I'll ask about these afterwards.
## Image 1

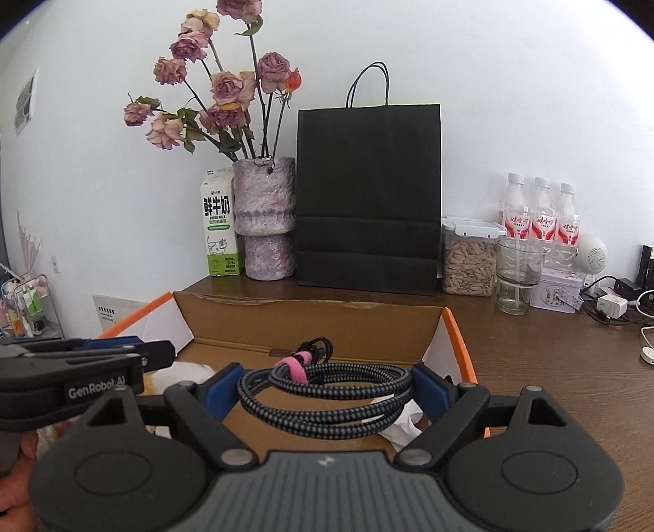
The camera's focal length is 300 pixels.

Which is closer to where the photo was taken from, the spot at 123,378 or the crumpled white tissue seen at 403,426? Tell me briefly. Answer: The spot at 123,378 is the nearer one.
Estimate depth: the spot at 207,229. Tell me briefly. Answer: That's 0.623 m.
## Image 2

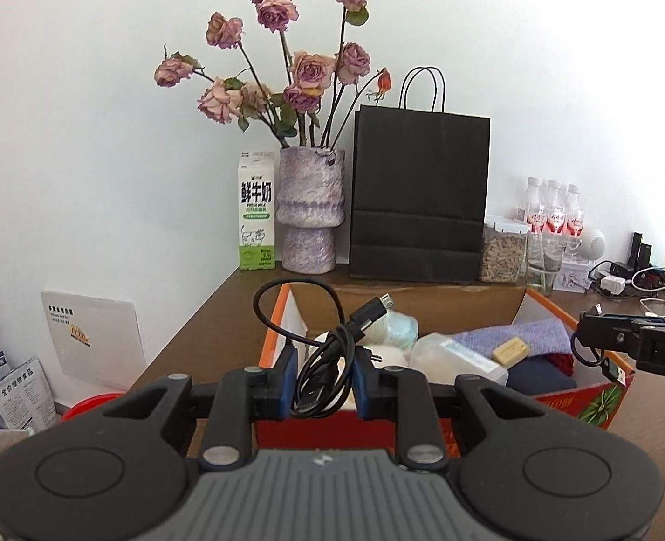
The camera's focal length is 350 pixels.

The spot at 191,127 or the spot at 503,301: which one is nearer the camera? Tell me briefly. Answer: It looks like the spot at 503,301 is nearer.
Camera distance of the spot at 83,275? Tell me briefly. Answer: The camera is 0.855 m from the spot at 83,275.
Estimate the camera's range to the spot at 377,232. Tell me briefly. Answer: It's roughly 0.659 m from the lens.
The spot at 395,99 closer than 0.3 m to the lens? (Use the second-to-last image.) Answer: No.
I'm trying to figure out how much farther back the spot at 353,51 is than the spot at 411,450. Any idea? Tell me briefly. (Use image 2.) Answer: Roughly 0.441 m.
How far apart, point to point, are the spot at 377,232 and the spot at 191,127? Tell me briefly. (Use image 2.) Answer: Just about 0.496 m.
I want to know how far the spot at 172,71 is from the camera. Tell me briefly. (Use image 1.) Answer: Maybe 0.409 m.
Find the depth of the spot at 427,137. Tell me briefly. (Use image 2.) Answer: The spot at 427,137 sits about 0.612 m away.
